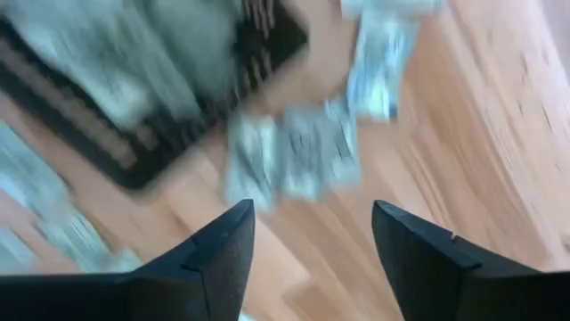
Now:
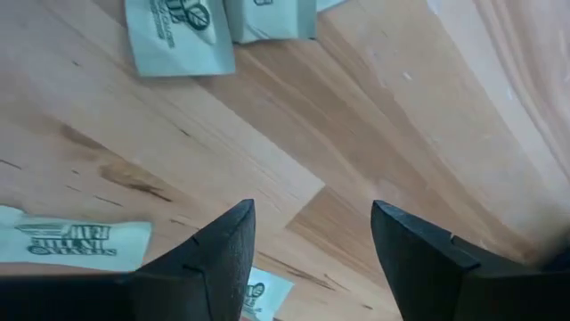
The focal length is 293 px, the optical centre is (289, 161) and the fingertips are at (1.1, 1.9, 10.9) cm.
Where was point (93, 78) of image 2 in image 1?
[201, 196]
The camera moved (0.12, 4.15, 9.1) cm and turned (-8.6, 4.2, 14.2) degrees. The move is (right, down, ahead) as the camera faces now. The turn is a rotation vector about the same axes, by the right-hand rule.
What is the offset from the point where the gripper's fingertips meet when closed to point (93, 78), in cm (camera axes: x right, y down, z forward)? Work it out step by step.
In image 1: (201, 196)
Lens distortion: small
Corrected for the turn = (201, 196) rotated by (8.6, -4.2, -14.2) degrees = (185, 176)
Disparity in y = 176 - 78 = 98 px
Pixels from centre = 176 - 161 = 15 px
Depth = (focal length * move down - pixels from centre * move ahead) / disparity = (293 * 4.15 - 15 * 9.1) / 98 = (1215.95 - 136.5) / 98 = 1079.45 / 98 = 11.0 cm
Right of the camera ≈ -7.5 cm
Down from the camera ≈ -3.2 cm
From the fingertips = (right, down, depth) - fingertips = (-7.5, -3.2, 11.0) - (1.1, 1.9, 10.9) = (-8.6, -5.1, 0.1) cm
Would the fingertips close on that exact spot? no
